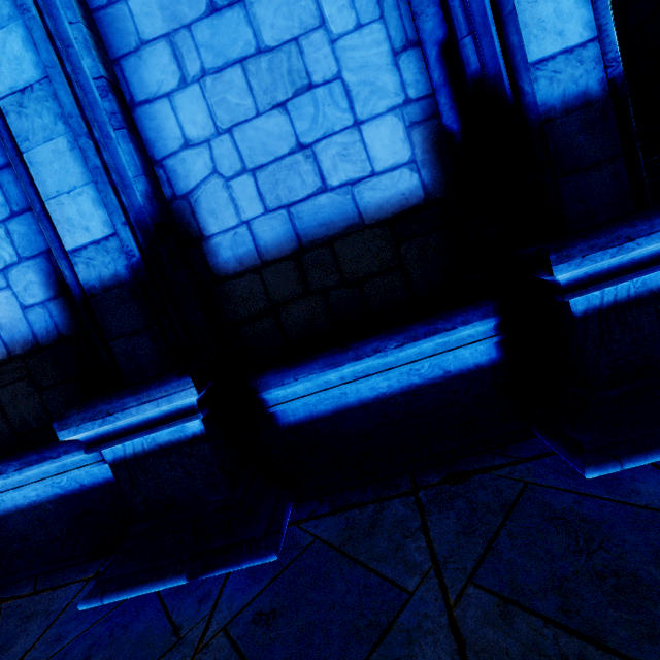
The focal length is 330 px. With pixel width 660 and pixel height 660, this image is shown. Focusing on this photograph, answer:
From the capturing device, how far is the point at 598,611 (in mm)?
1188

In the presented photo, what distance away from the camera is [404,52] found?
2.22 m

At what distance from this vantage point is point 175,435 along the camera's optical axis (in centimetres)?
216

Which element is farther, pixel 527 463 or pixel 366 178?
pixel 366 178

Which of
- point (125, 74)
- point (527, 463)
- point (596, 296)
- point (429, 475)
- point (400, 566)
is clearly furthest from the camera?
point (125, 74)

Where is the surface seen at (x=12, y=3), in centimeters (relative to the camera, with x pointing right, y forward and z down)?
(-191, 199, -196)

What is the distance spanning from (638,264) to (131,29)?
356 cm

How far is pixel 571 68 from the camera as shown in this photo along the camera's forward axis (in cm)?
186

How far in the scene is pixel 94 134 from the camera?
214 cm

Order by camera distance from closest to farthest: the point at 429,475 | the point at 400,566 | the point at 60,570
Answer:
the point at 400,566
the point at 429,475
the point at 60,570

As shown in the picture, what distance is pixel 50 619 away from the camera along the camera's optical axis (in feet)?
6.96

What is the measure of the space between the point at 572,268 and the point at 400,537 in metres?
1.70

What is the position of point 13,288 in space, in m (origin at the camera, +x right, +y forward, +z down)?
(-2.56, 2.68, -0.34)

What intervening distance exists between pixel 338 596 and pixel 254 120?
2944 millimetres

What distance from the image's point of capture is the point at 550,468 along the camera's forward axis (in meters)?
1.90

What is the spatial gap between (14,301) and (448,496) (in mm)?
3577

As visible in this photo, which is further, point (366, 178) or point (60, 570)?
point (60, 570)

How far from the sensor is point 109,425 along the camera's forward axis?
6.78 ft

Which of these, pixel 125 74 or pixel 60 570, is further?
pixel 60 570

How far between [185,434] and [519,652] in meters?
1.94

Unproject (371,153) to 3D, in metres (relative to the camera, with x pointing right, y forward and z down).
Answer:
(0.30, 2.34, -1.26)

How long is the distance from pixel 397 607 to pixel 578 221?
7.51ft

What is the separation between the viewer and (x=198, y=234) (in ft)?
8.24
